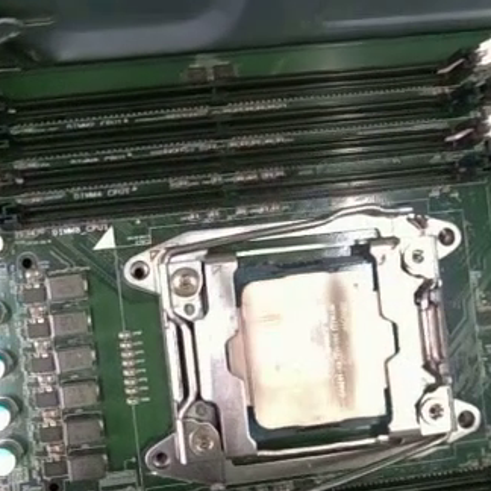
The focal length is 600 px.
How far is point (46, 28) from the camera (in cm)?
16.6
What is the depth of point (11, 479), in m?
0.177
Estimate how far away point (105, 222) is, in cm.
17.9
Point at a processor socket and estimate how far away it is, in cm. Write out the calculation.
Location: (305, 325)
Edge pixels: (167, 360), (444, 329)
Size in pixels = sqrt((444 - 167)^2 + (360 - 329)^2) = 279 px
Physical size: about 8.4 cm
Depth = focal length * physical size / size in pixels = 600 * 8.4 / 279 = 18.1 cm
